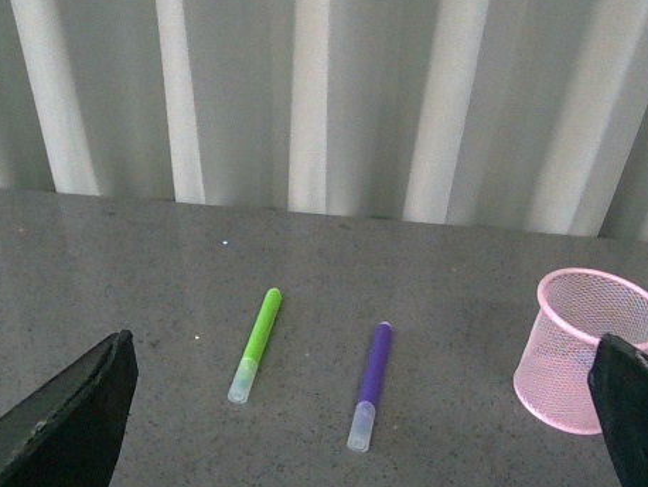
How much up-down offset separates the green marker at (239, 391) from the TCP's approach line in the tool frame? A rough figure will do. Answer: Looks like 255 mm down.
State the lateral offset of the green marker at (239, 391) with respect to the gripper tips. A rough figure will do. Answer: Looks like 61 mm left.
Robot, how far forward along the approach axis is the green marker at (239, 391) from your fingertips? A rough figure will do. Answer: The green marker at (239, 391) is 245 mm ahead.
